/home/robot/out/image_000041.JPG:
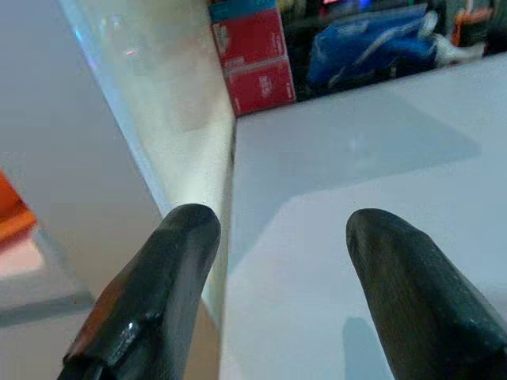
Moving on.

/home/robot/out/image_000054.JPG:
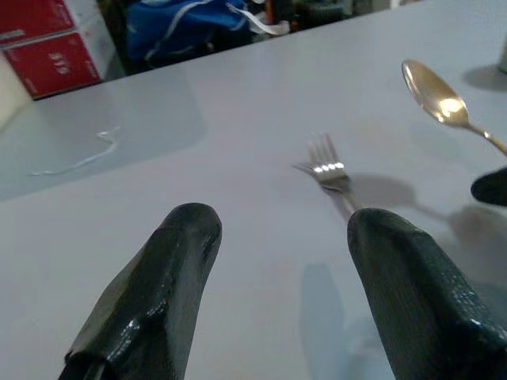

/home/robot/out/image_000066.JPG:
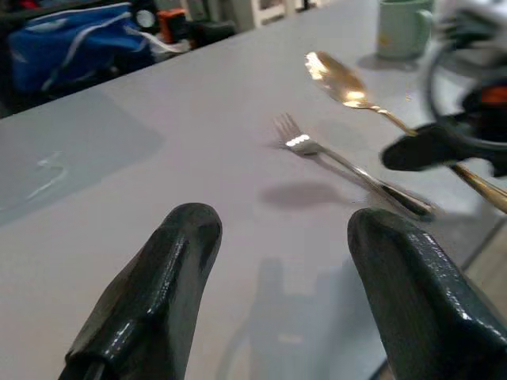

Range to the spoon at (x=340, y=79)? 279 mm
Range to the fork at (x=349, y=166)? 300 mm
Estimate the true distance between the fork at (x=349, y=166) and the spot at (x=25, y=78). 738 mm
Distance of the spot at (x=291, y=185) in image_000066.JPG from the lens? 293 mm
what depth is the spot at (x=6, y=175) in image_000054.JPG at 399 mm
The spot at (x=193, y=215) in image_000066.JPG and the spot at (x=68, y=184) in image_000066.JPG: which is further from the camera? the spot at (x=68, y=184) in image_000066.JPG
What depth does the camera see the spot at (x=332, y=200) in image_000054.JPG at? 260 mm
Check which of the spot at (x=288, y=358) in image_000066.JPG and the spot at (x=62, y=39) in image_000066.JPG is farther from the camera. the spot at (x=62, y=39) in image_000066.JPG
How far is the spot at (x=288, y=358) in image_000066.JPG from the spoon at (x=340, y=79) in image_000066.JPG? 222 mm
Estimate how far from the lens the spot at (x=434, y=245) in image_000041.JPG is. 72 mm
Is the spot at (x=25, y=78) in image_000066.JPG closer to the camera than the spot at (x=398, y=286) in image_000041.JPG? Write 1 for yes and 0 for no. 0
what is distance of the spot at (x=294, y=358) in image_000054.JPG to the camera 170 mm
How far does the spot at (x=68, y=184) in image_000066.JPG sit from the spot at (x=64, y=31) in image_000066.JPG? 494 mm
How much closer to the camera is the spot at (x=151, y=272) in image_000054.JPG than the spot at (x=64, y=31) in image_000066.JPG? 604 mm
